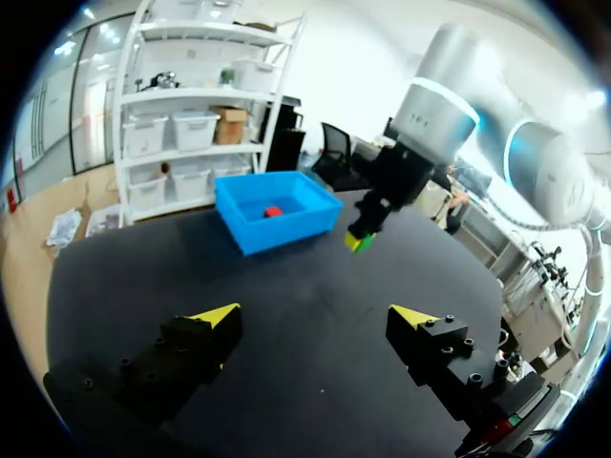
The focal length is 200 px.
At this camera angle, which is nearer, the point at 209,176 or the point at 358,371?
the point at 358,371

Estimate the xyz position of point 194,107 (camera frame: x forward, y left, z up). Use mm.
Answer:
(1170, 964, 1015)

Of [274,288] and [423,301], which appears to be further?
[423,301]

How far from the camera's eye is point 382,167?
0.777 ft

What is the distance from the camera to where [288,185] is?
0.504 m

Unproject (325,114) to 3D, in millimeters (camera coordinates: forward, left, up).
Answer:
(2125, -130, 1426)

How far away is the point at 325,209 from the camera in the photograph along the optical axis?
0.393 metres

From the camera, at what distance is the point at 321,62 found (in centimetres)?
161.8

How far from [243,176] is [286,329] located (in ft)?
1.046

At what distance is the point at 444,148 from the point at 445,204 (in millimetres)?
1876

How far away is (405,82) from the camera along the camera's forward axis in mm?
2408

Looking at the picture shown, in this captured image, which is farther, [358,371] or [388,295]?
[388,295]

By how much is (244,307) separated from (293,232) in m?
0.172

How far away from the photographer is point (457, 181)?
230.3cm

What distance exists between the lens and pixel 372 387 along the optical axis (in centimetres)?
20.3

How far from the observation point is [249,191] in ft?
1.432

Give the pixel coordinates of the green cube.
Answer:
[364, 243]

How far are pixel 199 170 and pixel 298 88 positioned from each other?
4.380 ft
